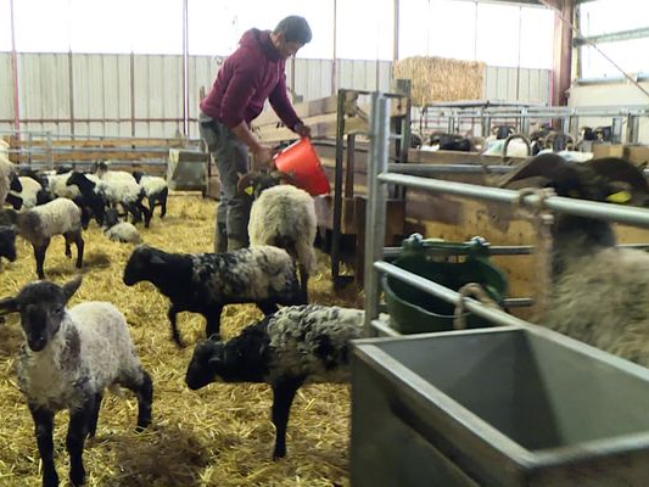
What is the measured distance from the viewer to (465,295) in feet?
7.36

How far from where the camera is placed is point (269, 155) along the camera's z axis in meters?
5.81

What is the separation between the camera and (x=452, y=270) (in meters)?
3.11

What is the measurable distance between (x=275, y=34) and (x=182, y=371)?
2.61 metres

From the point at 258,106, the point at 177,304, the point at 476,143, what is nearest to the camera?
the point at 177,304

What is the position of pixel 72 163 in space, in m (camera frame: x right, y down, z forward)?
(-5.65, -1.79, 15.95)

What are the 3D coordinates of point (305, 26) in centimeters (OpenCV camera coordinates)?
(-15, -162, 531)

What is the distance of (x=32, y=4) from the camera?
18.8 metres

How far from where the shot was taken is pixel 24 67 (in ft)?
62.6

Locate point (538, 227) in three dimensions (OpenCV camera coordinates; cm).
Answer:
(63, -5, 209)

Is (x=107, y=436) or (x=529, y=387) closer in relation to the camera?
(x=529, y=387)

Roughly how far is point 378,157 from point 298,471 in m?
1.44

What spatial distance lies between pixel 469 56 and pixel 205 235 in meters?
16.1

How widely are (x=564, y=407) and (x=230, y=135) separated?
4550 millimetres

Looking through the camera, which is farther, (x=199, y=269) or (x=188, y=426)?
(x=199, y=269)

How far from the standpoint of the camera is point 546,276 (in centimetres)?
257

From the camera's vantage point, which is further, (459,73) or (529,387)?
(459,73)

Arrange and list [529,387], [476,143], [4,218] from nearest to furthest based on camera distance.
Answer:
[529,387] < [4,218] < [476,143]

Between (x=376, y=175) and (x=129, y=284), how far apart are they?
2.45 m

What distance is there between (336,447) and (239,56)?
321 centimetres

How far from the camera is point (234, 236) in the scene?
19.5ft

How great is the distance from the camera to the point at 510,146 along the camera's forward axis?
10.6 meters

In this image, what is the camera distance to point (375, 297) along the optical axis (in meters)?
2.77
